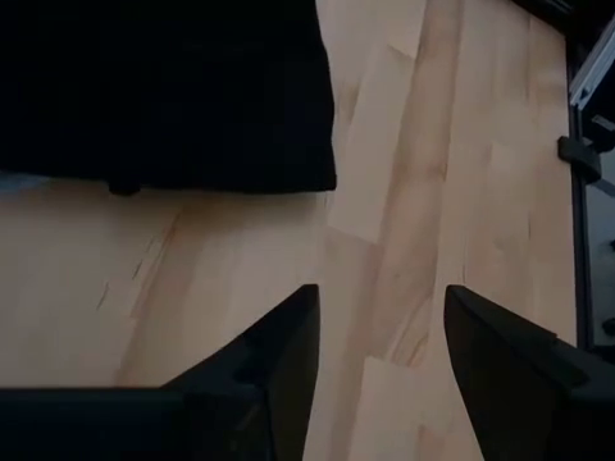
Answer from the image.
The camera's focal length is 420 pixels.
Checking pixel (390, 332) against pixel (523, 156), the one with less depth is pixel (390, 332).
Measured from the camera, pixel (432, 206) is 32.7 centimeters away.
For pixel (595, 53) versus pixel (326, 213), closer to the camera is pixel (326, 213).
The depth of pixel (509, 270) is 33.2 centimeters.
